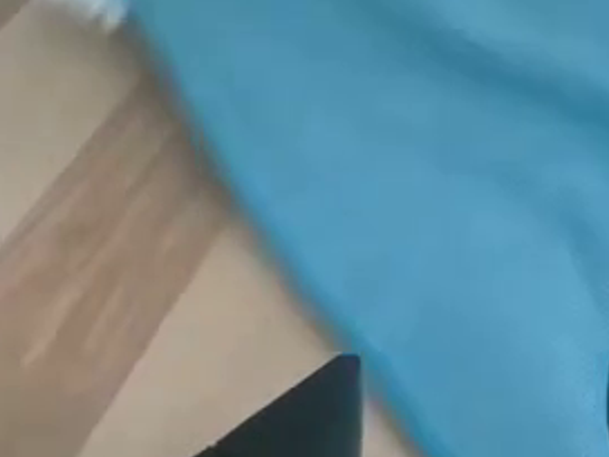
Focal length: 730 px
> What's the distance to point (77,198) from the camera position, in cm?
21.8 centimeters.
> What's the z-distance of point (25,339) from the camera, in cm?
19.5 centimeters.
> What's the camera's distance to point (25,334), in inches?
7.7 inches.
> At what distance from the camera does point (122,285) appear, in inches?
8.1 inches.
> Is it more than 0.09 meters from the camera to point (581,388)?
Yep.
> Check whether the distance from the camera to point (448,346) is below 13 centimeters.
Nope.
